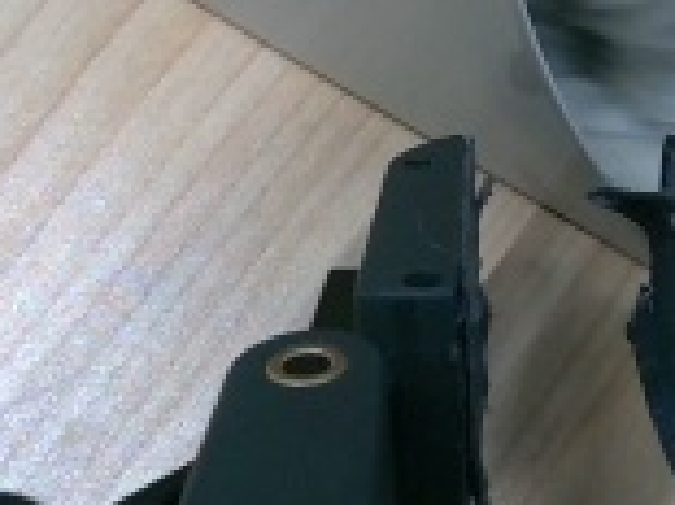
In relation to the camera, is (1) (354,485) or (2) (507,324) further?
(2) (507,324)

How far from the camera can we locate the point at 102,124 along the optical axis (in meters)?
0.124

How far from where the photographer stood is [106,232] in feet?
0.384

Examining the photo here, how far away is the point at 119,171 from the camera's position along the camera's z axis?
4.76 inches

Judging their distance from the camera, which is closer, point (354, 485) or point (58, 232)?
point (354, 485)

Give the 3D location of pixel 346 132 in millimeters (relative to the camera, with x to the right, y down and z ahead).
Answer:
(2, -15, 121)

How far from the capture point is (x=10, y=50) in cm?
13.1

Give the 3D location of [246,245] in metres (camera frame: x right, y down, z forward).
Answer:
(-0.010, -0.001, 0.115)

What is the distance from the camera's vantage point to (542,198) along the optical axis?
109 mm

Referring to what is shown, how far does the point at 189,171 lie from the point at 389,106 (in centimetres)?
2.6

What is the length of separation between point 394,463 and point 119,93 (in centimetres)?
7.6

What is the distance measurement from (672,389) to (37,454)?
0.066 m

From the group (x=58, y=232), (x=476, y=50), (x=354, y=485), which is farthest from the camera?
(x=58, y=232)

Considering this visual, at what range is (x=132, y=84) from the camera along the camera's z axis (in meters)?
0.127

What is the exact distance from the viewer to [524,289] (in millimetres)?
109

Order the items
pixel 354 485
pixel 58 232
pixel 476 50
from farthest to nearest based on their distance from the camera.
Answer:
pixel 58 232
pixel 476 50
pixel 354 485

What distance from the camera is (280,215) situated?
0.116m

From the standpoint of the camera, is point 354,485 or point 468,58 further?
point 468,58

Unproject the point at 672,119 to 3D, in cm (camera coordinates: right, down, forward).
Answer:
(4.0, -1.6, 10.7)

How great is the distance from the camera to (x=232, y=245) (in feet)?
0.377

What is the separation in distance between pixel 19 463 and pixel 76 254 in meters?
0.025

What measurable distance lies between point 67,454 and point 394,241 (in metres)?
0.049

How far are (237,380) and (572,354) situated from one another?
0.164 feet
